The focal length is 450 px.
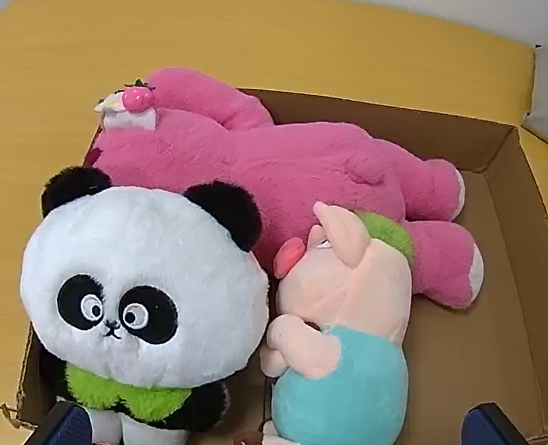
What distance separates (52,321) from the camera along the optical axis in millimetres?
244

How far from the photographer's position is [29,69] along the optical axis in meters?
0.623

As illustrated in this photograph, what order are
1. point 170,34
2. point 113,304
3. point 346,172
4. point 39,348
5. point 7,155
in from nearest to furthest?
point 113,304 < point 39,348 < point 346,172 < point 7,155 < point 170,34

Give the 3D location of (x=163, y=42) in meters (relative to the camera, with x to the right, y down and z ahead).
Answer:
(-0.176, -0.295, 0.675)

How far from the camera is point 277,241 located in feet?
1.196

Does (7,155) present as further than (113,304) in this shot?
Yes

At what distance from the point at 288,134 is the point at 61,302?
0.775ft

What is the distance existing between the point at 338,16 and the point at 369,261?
2.064 feet

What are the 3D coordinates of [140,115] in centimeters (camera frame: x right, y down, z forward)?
(-10.9, -8.9, 35.4)

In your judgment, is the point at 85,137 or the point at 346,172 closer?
the point at 346,172

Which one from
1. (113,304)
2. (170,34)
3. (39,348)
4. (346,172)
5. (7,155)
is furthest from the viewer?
(170,34)

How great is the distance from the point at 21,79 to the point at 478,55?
80.0 cm

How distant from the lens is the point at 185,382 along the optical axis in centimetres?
25.9

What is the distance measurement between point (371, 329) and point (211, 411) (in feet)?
0.405

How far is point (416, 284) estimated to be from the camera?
38.7 cm

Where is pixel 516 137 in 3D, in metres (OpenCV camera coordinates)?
(0.278, -0.104, 0.463)

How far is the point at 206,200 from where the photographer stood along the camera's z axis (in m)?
0.289

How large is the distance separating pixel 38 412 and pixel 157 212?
0.175 metres

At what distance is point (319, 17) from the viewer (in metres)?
0.771

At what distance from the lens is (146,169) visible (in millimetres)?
347

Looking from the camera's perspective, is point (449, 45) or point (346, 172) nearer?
point (346, 172)

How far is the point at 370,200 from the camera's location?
0.366 metres

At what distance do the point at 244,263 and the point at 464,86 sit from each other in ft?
1.911
